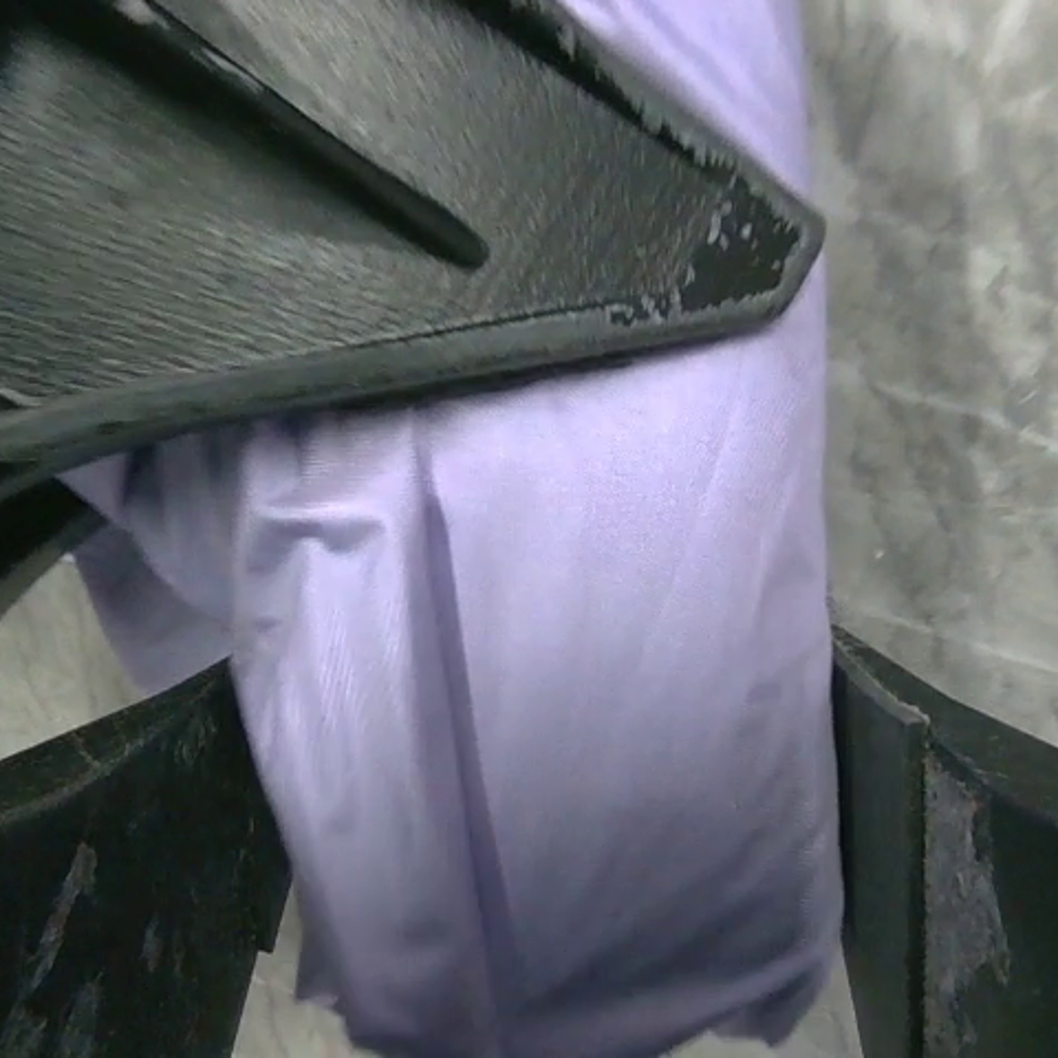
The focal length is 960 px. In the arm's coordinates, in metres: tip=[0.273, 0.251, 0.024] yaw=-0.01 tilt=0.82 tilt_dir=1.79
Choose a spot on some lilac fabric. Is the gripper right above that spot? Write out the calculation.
Lilac fabric: at (497, 578)
Where the gripper would land: (564, 644)
Offset right in the picture ≈ 0.008 m (measured in the arm's xy plane; from this camera angle, the point appears left of the landing spot)
Offset up in the picture ≈ 0.017 m
Picture right, in the arm's axes = (cos(yaw), sin(yaw)) = (cos(-0.01), sin(-0.01)) = (1.000, -0.010)
Picture up, in the arm's axes = (-sin(yaw), cos(yaw)) = (0.010, 1.000)
Move = offset right × picture right + offset up × picture up = 0.008 × (1.000, -0.010) + 0.017 × (0.010, 1.000) = (0.008, 0.017) m
Goal = tip + move = (0.273, 0.251) + (0.008, 0.017) = (0.281, 0.268) m
Length of the move = √(0.008² + 0.017²) = 0.019 m
Lined up (within 0.02 m)? 0.019 < 0.02, so yes
